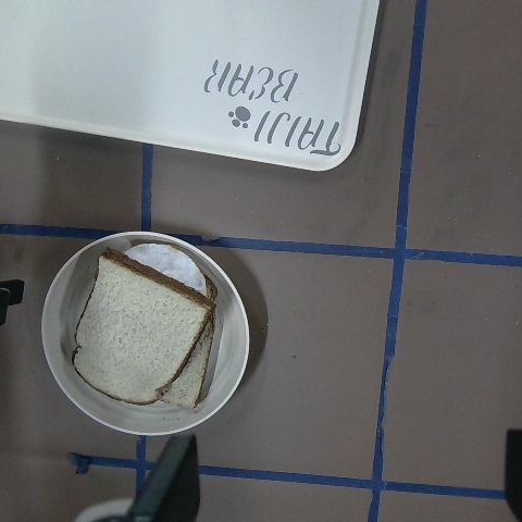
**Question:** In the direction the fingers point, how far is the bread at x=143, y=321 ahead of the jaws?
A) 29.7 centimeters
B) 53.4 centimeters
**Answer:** A

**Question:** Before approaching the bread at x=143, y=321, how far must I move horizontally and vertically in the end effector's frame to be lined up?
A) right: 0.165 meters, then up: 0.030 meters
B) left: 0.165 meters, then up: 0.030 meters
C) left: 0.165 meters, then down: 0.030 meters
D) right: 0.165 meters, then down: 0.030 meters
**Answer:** C

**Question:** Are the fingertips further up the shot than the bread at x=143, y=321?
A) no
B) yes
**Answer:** A

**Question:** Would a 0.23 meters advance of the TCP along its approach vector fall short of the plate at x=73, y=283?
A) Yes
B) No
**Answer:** A

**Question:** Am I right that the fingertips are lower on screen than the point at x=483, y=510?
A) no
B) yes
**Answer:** A

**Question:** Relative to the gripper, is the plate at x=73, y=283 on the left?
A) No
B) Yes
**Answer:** B

